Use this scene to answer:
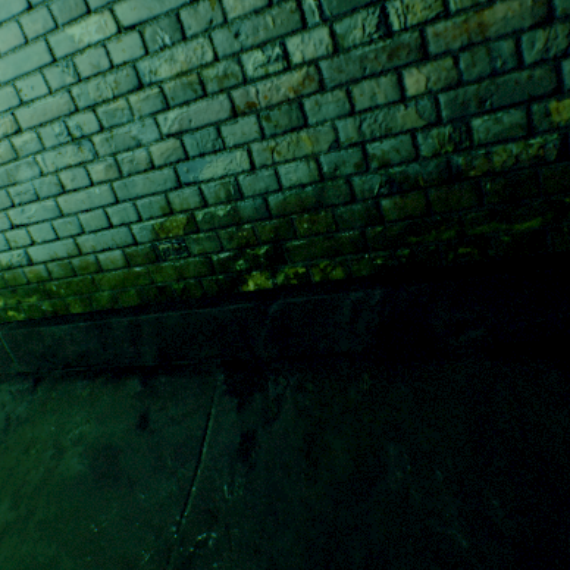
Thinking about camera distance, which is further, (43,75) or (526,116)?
(43,75)

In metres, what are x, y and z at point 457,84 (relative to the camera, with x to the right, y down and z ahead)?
(0.49, -0.57, 1.25)

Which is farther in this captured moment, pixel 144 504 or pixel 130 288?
pixel 130 288

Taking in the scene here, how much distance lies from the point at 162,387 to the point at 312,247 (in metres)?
0.83

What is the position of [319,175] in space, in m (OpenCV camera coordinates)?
(0.12, -0.37, 1.53)

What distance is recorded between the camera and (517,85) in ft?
3.96

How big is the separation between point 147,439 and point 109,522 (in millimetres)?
272

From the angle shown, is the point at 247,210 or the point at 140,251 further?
the point at 140,251

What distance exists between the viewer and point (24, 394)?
2.28 m

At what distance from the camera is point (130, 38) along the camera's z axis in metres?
1.51

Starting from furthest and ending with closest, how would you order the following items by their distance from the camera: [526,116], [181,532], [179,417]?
[179,417] → [181,532] → [526,116]

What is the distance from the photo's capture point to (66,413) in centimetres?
210

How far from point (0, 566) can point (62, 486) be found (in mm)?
278

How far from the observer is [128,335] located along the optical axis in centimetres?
206

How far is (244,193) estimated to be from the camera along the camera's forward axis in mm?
1654

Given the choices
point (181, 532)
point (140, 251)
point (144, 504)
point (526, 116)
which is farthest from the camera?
point (140, 251)

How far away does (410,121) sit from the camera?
1344 mm

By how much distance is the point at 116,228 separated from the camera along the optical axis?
6.35ft

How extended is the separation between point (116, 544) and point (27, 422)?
2.73 ft

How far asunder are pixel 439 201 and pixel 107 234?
1.33 m

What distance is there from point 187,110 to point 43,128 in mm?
661

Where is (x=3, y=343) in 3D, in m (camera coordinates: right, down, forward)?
(-1.38, 0.27, 2.40)

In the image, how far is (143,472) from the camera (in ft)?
5.80
